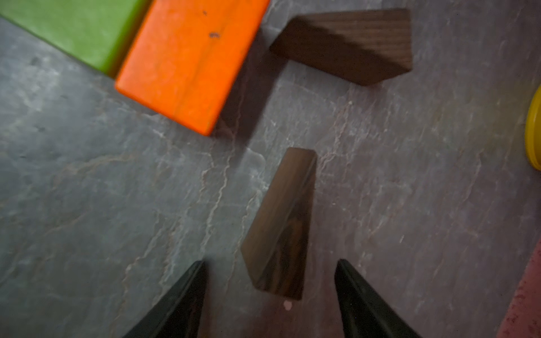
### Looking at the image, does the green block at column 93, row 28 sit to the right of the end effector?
No

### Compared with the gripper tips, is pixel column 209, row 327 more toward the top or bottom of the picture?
Bottom

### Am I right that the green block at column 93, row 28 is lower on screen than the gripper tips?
No

